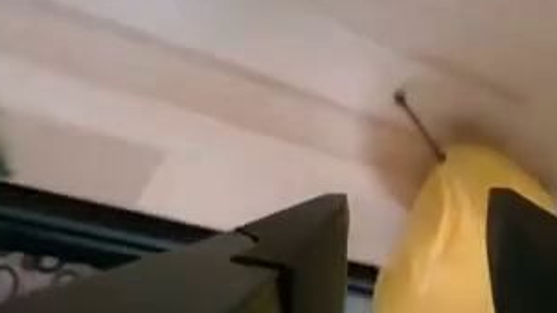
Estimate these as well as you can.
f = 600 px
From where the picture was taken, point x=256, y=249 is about 2.9 in away.
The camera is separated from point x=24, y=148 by 7.3 in.
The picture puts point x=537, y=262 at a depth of 3.1 in.
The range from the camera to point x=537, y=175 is 7.1 in.
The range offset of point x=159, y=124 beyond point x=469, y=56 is 1.3 in.
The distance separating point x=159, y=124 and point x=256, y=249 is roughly 4.0 in.
